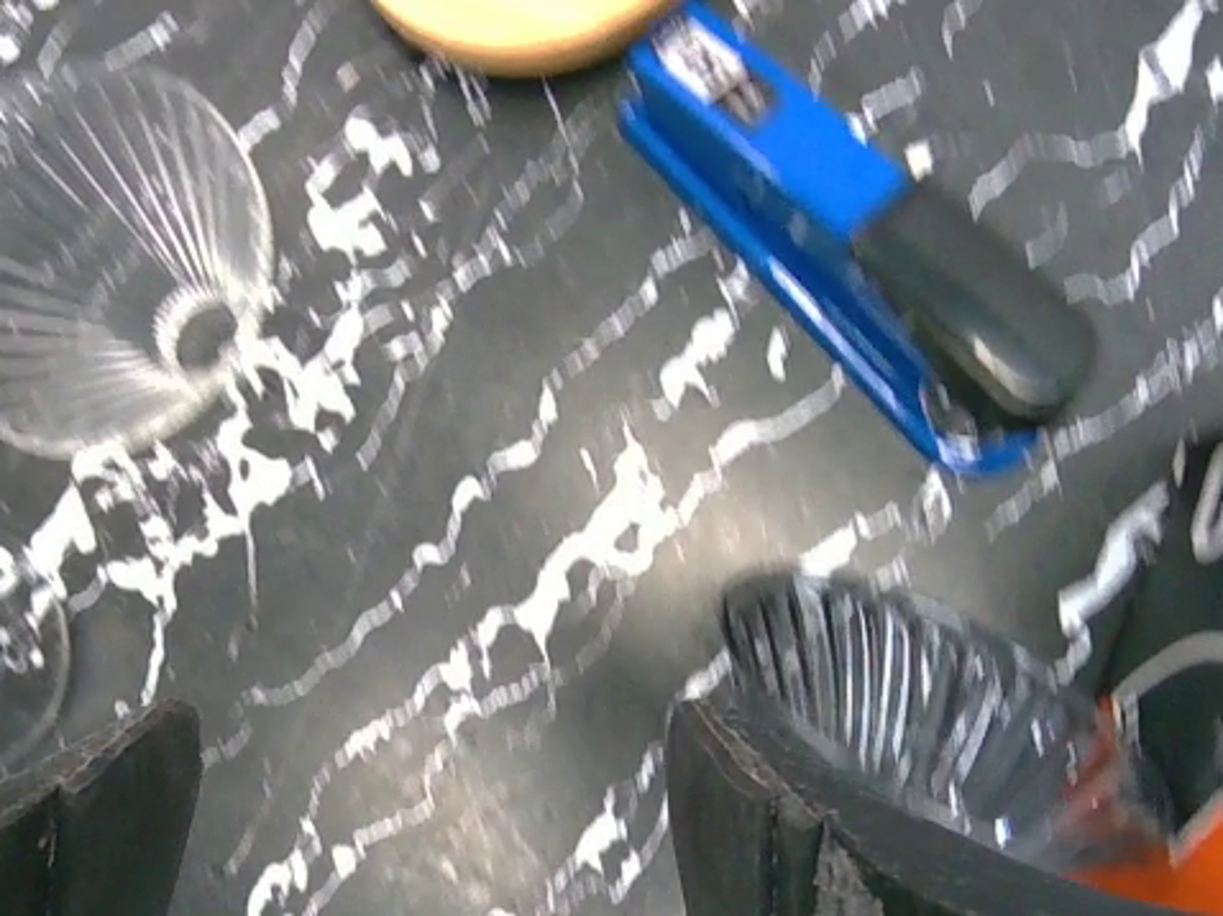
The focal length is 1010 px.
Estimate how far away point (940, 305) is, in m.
0.233
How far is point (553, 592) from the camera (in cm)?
30.3
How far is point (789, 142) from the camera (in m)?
0.252
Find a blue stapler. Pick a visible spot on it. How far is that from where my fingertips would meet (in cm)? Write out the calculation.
Where the fingertips would meet: at (430, 716), depth: about 14.9 cm
Blue stapler: at (930, 310), depth: about 23.3 cm
Ahead = object depth - fingertip depth = 23.3 - 14.9 = 8.4 cm
Right of the fingertips: about 11.2 cm
Down from the fingertips: about -8.5 cm
Straight-line distance = sqrt(ahead^2 + right^2 + down^2) = sqrt(8.4^2 + 11.2^2 + (-8.5)^2) = 16.4 cm
